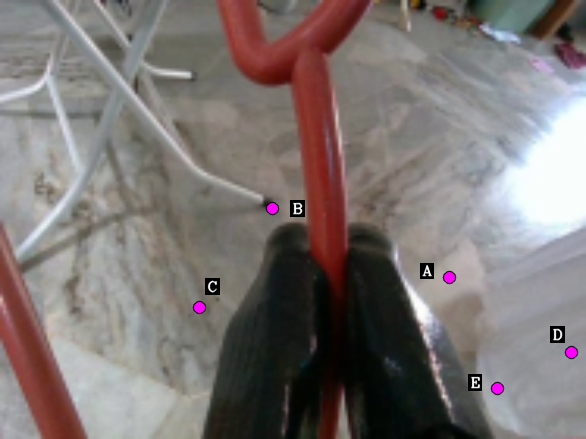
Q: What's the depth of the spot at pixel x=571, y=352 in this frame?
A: 0.67 m from the camera.
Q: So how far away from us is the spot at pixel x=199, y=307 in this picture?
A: 0.83 m.
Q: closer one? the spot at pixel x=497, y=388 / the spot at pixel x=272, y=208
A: That's the spot at pixel x=497, y=388.
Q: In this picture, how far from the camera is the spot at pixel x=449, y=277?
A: Roughly 1.05 m from the viewpoint.
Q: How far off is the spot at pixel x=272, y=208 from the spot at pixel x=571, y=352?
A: Looks like 0.71 m.
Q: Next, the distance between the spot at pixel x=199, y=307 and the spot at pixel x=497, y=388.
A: roughly 0.69 m
